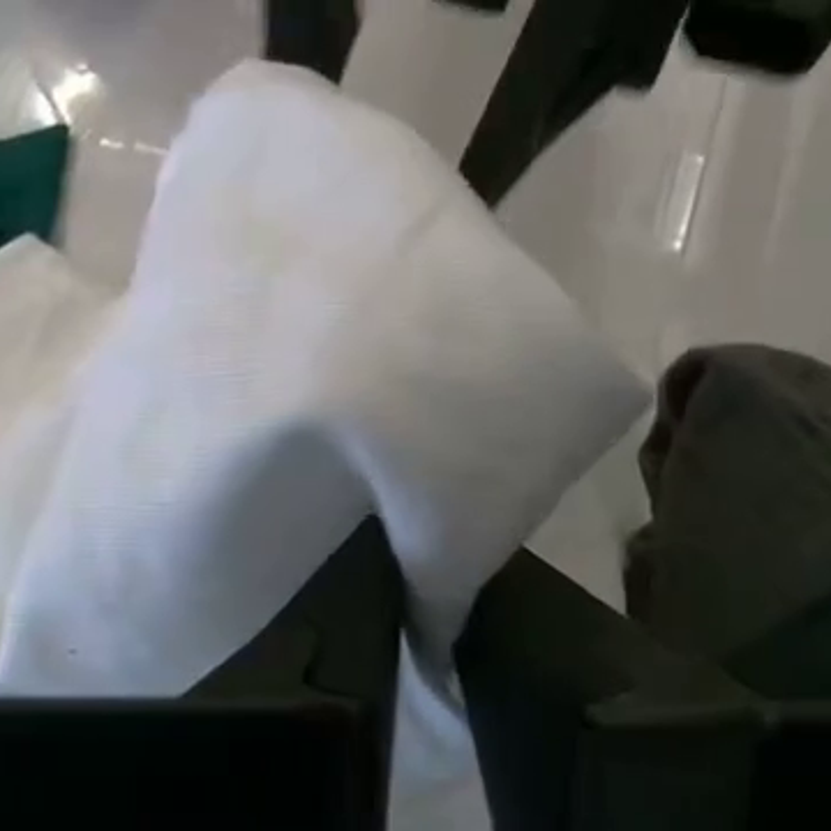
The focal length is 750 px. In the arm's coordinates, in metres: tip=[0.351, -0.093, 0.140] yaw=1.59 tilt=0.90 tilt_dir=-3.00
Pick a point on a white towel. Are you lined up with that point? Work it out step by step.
White towel: at (416, 520)
Going straight down, the gripper lands at: (432, 552)
Offset right in the image ≈ 0.000 m
Offset up in the image ≈ -0.005 m, ignoring height (the point only appears above the landing spot because of the viewpoint)
Image right, in the arm's axes = (cos(yaw), sin(yaw)) = (cos(1.59), sin(1.59)) = (-0.019, 1.000)
Image up, in the arm's axes = (-sin(yaw), cos(yaw)) = (-1.000, -0.019)
Move = offset right · image right + offset up · image up = 0.000 · (-0.019, 1.000) + (-0.005) · (-1.000, -0.019) = (0.005, 0.000) m
Goal = tip + move = (0.351, -0.093) + (0.005, 0.000) = (0.356, -0.093) m
Distance to move = √(0.005² + 0.000²) = 0.005 m
Lined up (within 0.02 m)? 0.005 < 0.02, so yes
